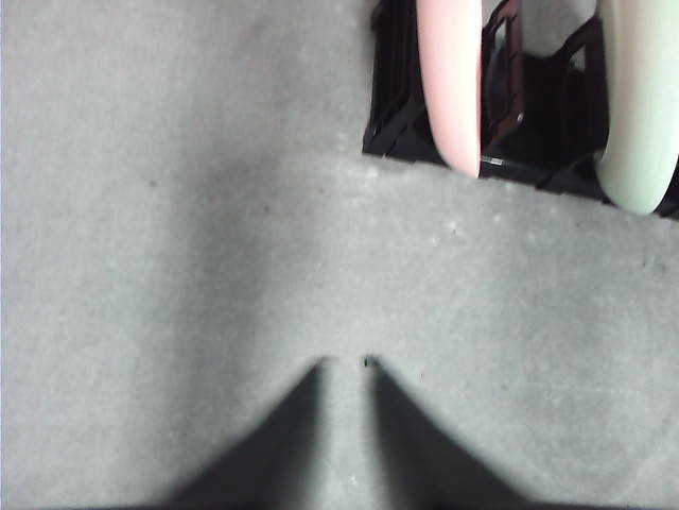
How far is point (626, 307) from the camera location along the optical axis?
0.409 metres

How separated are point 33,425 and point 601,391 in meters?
0.388

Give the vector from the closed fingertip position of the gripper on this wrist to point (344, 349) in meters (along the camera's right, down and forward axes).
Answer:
(-0.003, 0.033, 0.201)

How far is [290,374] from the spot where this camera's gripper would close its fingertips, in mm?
195

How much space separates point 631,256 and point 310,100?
306mm

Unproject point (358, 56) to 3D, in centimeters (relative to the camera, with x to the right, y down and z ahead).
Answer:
(0.8, -15.5, 37.6)

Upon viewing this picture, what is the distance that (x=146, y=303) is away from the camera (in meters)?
0.290

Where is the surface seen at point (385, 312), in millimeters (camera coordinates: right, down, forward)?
(27, 40, 339)

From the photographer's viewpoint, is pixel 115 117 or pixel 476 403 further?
pixel 476 403

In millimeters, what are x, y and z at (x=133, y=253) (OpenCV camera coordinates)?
(-130, -1, 293)

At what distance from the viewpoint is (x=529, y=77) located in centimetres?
41.4

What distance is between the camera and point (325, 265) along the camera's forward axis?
0.332 m

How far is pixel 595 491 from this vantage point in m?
0.361

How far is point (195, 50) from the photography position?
333 mm

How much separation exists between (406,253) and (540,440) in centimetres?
16.9

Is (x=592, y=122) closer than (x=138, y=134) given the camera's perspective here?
No

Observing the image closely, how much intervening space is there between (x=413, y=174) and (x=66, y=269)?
24.2 centimetres

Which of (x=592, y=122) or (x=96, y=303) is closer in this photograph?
(x=96, y=303)

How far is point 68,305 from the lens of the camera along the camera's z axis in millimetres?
277

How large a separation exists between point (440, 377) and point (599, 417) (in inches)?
5.52

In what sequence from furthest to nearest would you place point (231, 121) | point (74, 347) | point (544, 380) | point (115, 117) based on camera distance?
point (544, 380)
point (231, 121)
point (115, 117)
point (74, 347)

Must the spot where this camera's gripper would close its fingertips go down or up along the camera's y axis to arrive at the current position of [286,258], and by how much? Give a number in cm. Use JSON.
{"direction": "up", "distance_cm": 2.8}

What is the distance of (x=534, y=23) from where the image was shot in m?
0.448

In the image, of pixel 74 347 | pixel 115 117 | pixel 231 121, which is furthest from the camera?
pixel 231 121

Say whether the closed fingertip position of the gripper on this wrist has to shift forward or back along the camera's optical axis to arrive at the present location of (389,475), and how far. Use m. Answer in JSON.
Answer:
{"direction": "back", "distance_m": 0.039}

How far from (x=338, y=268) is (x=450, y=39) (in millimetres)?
160

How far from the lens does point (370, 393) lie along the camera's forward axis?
0.323 metres
